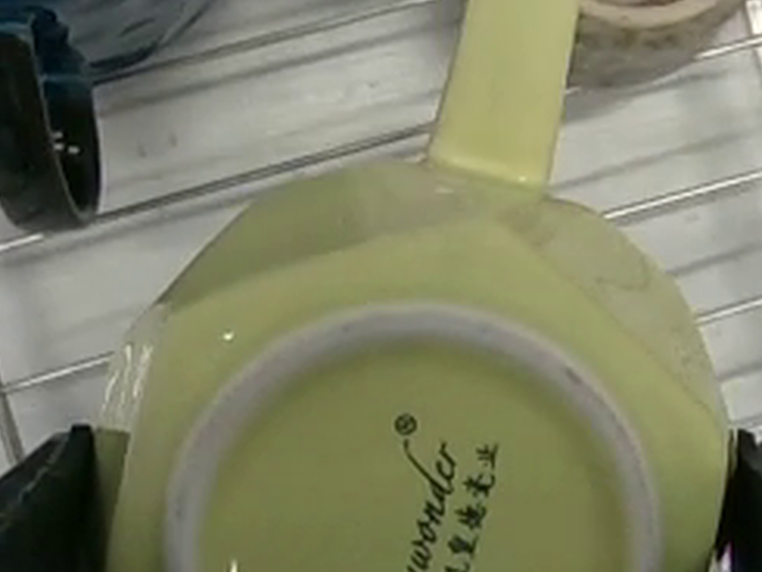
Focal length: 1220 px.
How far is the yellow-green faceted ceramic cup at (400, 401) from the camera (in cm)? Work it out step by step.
True size ≈ 6.6 cm
Endpoints: (101, 497), (691, 309)
Size in pixels = √((691 - 101)² + (497 - 309)²) = 619 px
Depth = focal length × true size / size in pixels = 1220 × 6.6 / 619 = 13.0 cm
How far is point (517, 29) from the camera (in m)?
0.16
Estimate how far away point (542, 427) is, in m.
0.12
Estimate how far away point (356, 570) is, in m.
0.12
